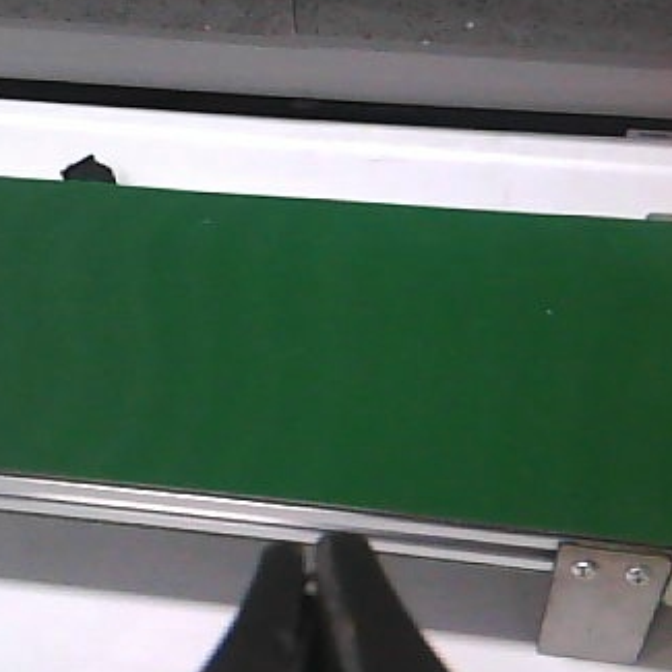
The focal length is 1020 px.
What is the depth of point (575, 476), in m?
0.317
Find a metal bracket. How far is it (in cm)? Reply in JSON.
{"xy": [604, 592], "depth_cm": 31.4}
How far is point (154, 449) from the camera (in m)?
0.331
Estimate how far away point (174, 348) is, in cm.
36.1
